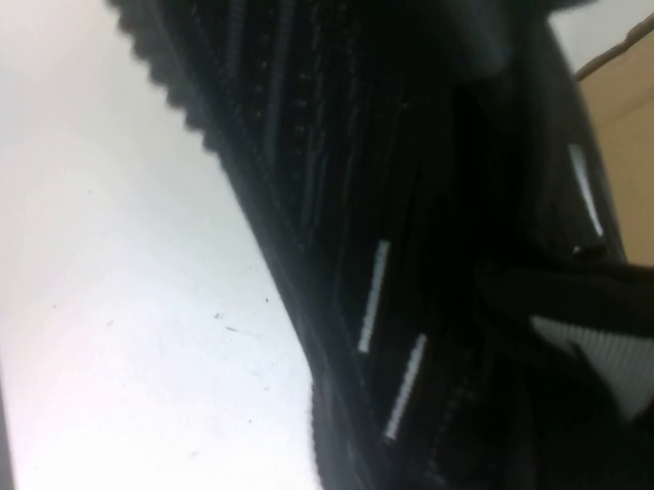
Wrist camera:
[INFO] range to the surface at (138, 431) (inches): 16.7
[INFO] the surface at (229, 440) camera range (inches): 16.7
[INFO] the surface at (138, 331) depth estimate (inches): 17.2
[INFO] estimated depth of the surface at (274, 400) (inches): 17.0
